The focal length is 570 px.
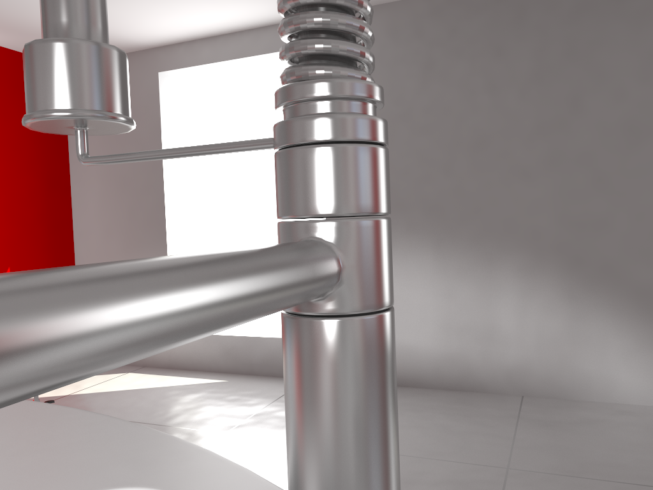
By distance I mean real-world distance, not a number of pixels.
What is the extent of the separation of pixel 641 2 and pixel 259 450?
10.7 ft

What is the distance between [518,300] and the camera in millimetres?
3565

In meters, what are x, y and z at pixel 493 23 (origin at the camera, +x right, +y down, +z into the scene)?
(1.05, -1.38, 3.54)

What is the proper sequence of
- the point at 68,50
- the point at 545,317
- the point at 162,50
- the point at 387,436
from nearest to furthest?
1. the point at 387,436
2. the point at 68,50
3. the point at 545,317
4. the point at 162,50

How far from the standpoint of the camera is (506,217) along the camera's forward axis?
3567 millimetres

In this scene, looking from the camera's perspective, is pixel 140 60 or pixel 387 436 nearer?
pixel 387 436

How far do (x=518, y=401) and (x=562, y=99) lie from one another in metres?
1.86

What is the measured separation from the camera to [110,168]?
4.76m

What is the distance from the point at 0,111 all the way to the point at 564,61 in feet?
13.2

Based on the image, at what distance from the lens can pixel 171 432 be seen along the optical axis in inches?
126

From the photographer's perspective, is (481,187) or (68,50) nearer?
(68,50)

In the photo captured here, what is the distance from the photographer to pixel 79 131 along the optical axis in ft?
0.80

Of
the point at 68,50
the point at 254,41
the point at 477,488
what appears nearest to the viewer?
the point at 68,50

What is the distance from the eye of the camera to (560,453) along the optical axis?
271 centimetres

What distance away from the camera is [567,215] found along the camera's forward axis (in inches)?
135

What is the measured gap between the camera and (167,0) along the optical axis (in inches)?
142

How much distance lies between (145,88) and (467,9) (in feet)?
8.44

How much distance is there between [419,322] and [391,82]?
5.34ft

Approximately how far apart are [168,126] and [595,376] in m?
3.62

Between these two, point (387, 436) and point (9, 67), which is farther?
point (9, 67)

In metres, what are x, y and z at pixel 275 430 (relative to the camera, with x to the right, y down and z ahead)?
(-0.29, 1.03, 3.16)

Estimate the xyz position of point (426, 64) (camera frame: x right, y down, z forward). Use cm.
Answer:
(66, -119, 371)

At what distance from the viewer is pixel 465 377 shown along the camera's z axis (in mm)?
3718
